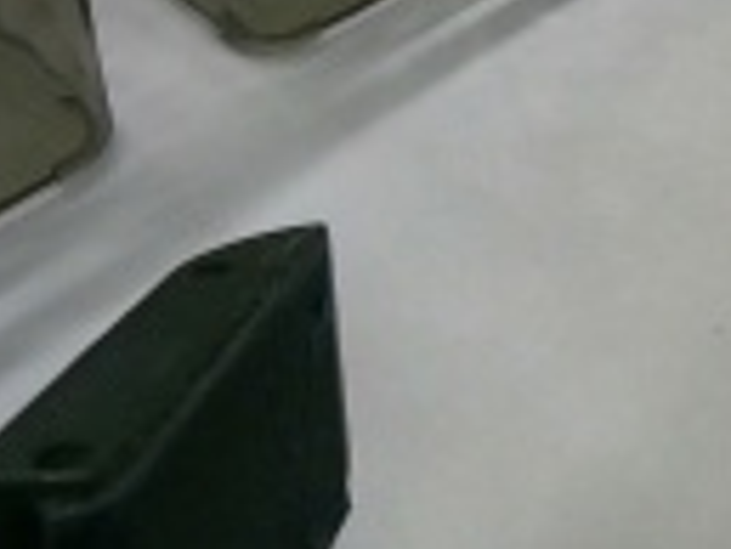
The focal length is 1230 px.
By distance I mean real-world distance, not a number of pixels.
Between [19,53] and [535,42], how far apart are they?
0.095 meters

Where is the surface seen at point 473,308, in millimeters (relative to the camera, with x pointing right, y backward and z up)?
(18, -198, -5)

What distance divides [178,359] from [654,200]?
14.5 cm

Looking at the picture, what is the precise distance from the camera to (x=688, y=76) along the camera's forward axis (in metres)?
0.235

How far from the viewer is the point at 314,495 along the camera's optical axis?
9.9cm

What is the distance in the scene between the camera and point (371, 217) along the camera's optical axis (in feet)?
0.690

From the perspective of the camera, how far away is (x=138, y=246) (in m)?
0.206

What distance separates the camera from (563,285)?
0.658ft

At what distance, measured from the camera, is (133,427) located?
0.076m

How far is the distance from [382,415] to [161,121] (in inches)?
2.80

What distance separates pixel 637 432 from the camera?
18.2 centimetres

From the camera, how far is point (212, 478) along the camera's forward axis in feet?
0.265

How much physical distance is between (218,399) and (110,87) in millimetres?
157

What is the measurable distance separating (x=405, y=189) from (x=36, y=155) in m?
0.057

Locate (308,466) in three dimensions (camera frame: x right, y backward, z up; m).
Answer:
(-0.004, -0.098, -0.014)

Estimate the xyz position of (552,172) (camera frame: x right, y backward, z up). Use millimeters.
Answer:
(33, -217, 18)

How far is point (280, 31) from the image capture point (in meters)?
0.232
